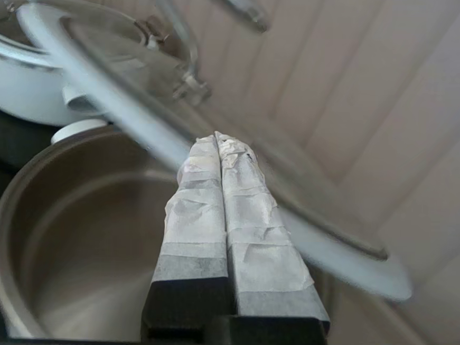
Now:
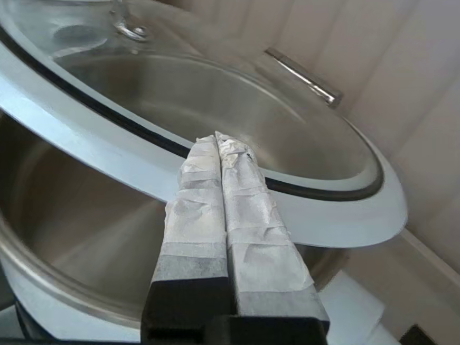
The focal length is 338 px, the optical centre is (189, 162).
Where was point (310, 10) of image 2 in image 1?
[302, 95]
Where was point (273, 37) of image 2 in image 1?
[269, 112]
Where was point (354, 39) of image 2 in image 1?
[341, 126]
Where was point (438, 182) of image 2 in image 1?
[415, 262]
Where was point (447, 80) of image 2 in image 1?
[421, 173]
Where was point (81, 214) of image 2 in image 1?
[84, 279]
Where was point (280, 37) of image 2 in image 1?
[275, 114]
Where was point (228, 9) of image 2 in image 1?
[229, 82]
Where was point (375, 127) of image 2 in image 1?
[359, 205]
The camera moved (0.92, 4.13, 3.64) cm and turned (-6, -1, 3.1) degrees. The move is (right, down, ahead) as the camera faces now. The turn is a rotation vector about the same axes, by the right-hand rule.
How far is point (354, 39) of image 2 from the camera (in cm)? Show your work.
Match in image 1: (341, 126)
Lens distortion: small
Corrected for the turn = (341, 126) rotated by (6, 1, -3.1) degrees = (348, 81)
Parallax in y = 81 - 39 = 42 px
Pixels from centre = 81 - 162 = -81 px
Depth = (focal length * move down - pixels from centre * move ahead) / parallax = (338 * 4.13 - (-81) * 3.64) / 42 = (1395.94 - (-294.84)) / 42 = 1690.78 / 42 = 40.3 cm
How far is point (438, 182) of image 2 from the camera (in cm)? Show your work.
Match in image 1: (415, 262)
Lens distortion: too large to triangulate
Depth: about 35.8 cm
